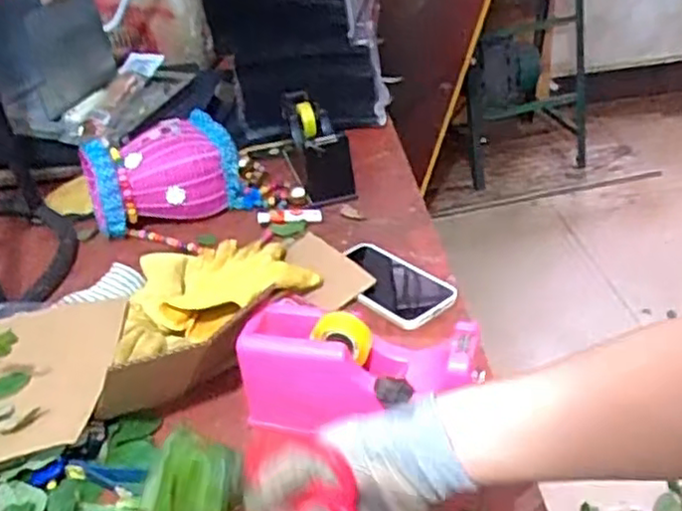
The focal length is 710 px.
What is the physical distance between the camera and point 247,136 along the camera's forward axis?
1191 mm

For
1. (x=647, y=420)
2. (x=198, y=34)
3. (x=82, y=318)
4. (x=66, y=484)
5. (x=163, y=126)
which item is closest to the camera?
(x=647, y=420)

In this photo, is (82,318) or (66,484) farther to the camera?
(82,318)

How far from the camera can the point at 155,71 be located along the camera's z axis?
4.035 feet

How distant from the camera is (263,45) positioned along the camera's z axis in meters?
1.022

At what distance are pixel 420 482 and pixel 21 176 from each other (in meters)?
0.838

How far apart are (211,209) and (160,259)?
16.0 centimetres

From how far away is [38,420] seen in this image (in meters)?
0.615

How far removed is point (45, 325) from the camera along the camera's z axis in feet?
2.378

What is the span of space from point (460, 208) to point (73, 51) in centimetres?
191.9

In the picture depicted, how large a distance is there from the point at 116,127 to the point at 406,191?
17.52 inches

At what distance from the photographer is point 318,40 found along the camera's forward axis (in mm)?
1019

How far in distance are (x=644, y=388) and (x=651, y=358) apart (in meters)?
0.016

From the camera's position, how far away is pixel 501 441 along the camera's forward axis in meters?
0.404

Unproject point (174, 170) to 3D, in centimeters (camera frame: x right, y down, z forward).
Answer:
(-21.5, -11.0, 91.9)

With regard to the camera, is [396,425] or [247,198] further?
[247,198]

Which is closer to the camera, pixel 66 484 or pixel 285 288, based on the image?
pixel 66 484

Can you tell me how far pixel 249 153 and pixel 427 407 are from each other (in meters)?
0.772

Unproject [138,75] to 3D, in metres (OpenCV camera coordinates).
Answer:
(-0.349, -0.311, 1.227)

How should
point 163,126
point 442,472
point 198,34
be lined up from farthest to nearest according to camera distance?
point 198,34
point 163,126
point 442,472

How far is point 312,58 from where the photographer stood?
3.383 ft

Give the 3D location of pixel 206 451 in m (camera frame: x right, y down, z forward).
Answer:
(-0.105, 0.154, 0.557)

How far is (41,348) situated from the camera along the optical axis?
70.1 centimetres
